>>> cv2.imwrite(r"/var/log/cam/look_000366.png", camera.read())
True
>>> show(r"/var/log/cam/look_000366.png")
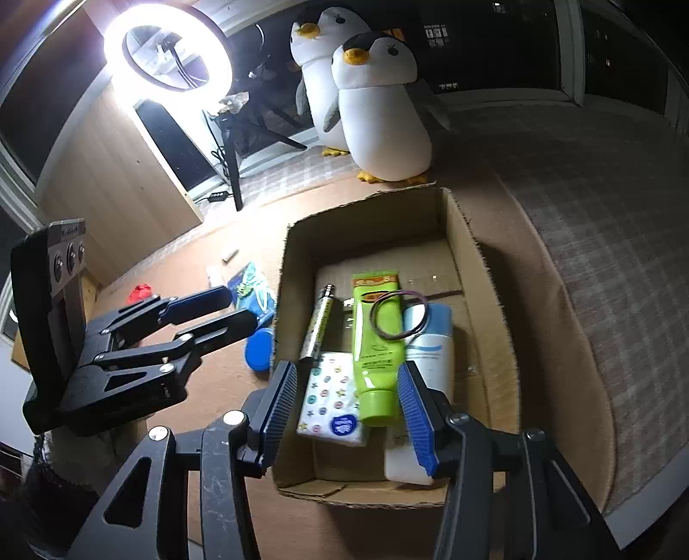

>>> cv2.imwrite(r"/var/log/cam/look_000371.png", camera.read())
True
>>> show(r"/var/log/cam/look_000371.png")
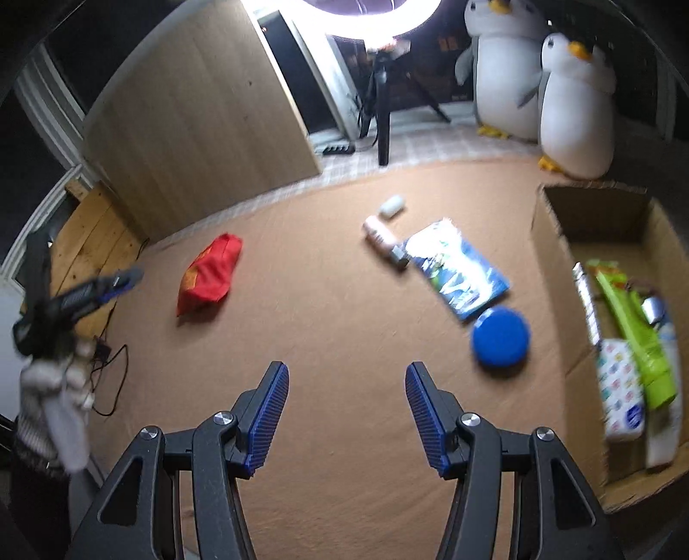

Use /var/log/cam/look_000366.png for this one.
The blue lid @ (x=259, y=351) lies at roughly 27.9 centimeters from the camera.
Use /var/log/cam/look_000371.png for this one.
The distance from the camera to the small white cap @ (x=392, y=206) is 30.7 centimeters.
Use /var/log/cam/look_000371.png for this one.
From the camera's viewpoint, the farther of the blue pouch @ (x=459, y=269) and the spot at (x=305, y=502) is the blue pouch @ (x=459, y=269).
